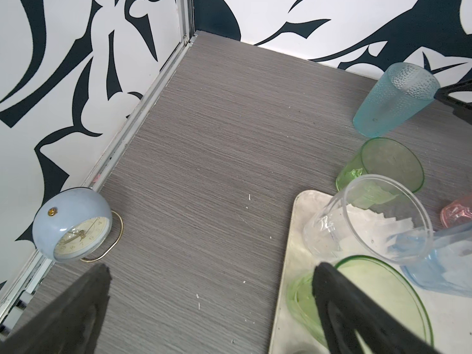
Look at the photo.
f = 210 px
Operator: What distance along the pointing axis separates the jaws from the clock, in m?
Robot: 0.132
Operator: Figure out whether the clock lies left or right of the hand.
Robot: left
